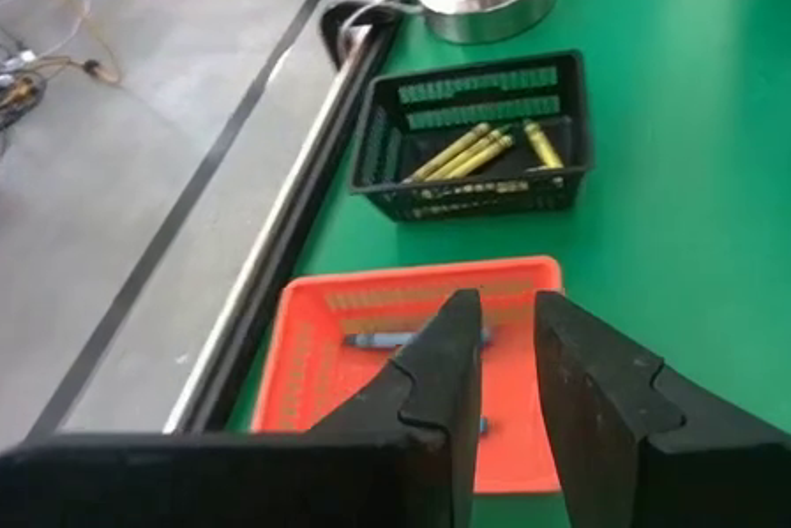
<question>How far is the orange tray located at column 336, row 306 laterally from where the fingertips are (mm)? Format: JSON Count right as positive.</question>
<answer>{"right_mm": -81}</answer>
<question>In the direction the fingers point, how far is the orange tray located at column 336, row 306 ahead of the jaws (mm)? Format: JSON</question>
<answer>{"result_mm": 197}</answer>
